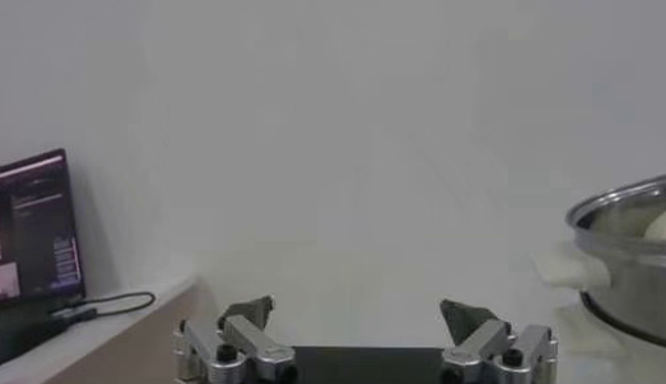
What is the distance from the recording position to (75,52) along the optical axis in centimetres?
71.2

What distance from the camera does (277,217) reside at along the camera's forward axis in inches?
26.58

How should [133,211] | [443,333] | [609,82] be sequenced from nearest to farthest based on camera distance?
[609,82], [443,333], [133,211]

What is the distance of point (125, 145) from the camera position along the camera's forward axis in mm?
707

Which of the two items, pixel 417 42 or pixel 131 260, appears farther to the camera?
pixel 131 260

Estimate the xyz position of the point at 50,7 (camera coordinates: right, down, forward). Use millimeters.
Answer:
(-461, -301, 716)

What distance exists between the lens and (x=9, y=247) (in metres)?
0.721

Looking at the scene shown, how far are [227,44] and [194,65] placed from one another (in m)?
0.062

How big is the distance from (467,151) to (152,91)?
495mm

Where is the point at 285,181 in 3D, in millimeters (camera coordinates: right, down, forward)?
(-72, -16, 668)

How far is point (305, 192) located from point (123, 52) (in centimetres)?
36.9

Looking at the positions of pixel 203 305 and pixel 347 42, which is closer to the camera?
pixel 347 42

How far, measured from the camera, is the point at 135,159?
27.79 inches

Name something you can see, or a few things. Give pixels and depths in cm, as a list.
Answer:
- mouse (8,337): 46.4 cm

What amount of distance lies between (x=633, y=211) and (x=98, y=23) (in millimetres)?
788

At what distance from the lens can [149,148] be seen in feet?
2.298

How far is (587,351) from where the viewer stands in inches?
13.62

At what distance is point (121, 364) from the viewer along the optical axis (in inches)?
26.02
